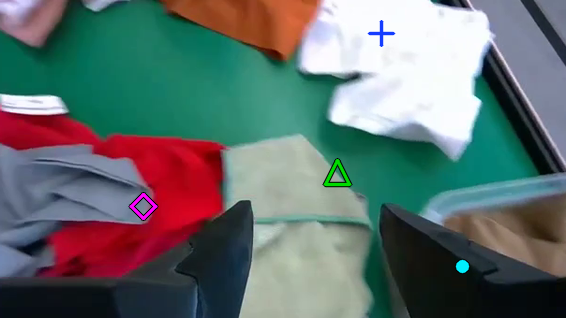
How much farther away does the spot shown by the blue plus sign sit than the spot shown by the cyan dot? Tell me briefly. Looks like 0.298 m.
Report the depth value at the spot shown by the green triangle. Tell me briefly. Maybe 0.334 m.
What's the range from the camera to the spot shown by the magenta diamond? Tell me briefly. 0.245 m or so.
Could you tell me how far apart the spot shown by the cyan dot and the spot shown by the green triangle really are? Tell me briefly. 0.272 m or so.
